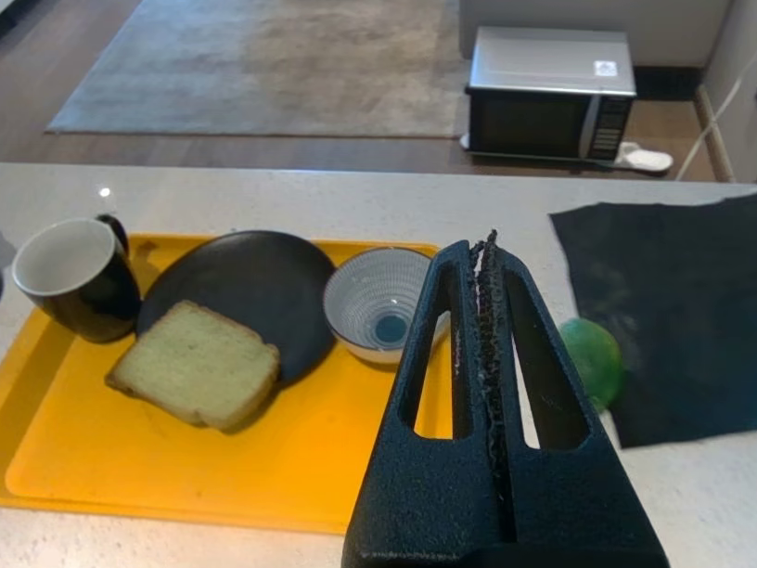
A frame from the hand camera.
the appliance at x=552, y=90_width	0.5 meters
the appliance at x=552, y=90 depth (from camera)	1.7 meters
